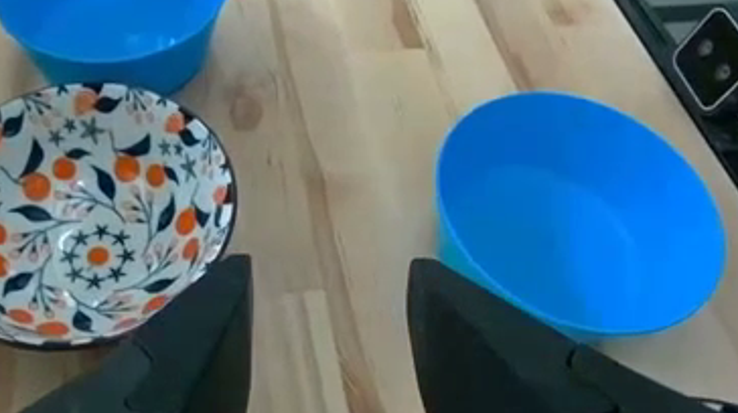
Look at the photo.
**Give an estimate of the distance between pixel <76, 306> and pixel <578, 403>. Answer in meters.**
About 0.239m.

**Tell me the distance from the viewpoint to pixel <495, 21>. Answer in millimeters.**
About 419mm.

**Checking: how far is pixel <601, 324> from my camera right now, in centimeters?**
About 30.6cm.

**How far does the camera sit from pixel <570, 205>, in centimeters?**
About 34.3cm.

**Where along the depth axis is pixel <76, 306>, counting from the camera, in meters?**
About 0.259m.

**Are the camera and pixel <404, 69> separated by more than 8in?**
Yep.

